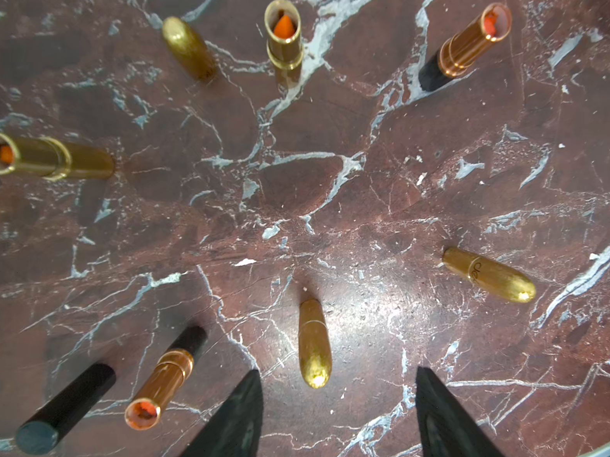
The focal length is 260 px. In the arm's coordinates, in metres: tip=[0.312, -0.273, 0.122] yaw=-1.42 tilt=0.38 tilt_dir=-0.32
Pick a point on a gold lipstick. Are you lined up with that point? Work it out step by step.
Gold lipstick: at (314, 341)
Where the gripper would land: (314, 282)
Error right in the picture ≈ -0.004 m
Error up in the picture ≈ -0.016 m
Picture right, in the arm's axes = (cos(yaw), sin(yaw)) = (cos(-1.42), sin(-1.42)) = (0.150, -0.989)
Picture up, in the arm's axes = (-sin(yaw), cos(yaw)) = (0.989, 0.150)
Move = error right * picture right + error up * picture up = -0.004 * (0.150, -0.989) + (-0.016) * (0.989, 0.150) = (-0.016, 0.002) m
Goal = tip + move = (0.312, -0.273) + (-0.016, 0.002) = (0.296, -0.271) m
Length of the move = sqrt((-0.016)^2 + 0.002^2) = 0.016 m
Lined up (within 0.02 m)? 0.016 < 0.02, so yes
